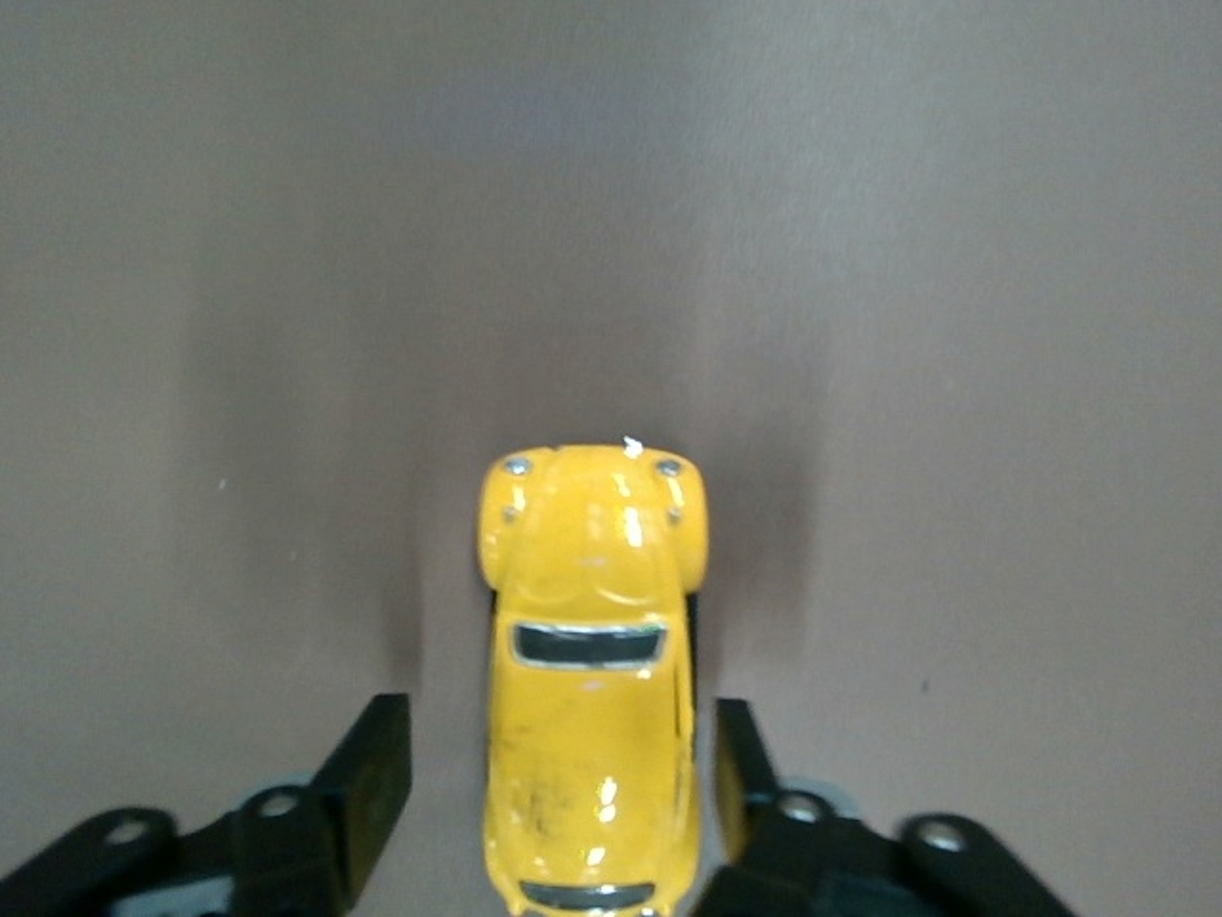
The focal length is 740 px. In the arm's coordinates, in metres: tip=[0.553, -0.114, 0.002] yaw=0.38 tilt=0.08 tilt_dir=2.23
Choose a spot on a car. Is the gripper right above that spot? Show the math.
Car: pixel (590, 669)
Spot straight below the gripper: (567, 730)
Offset right in the image: about 0.007 m
Offset up in the image: about 0.022 m
Image right, in the arm's axes = (cos(yaw), sin(yaw)) = (cos(0.38), sin(0.38)) = (0.929, 0.371)
Image up, in the arm's axes = (-sin(yaw), cos(yaw)) = (-0.371, 0.929)
Move = offset right * image right + offset up * image up = 0.007 * (0.929, 0.371) + 0.022 * (-0.371, 0.929) = (-0.002, 0.023) m
New position = tip + move = (0.553, -0.114) + (-0.002, 0.023) = (0.551, -0.091) m
Length of the move = sqrt((-0.002)^2 + 0.023^2) = 0.023 m
Lined up (within 0.02 m)? 0.023 >= 0.02, so no
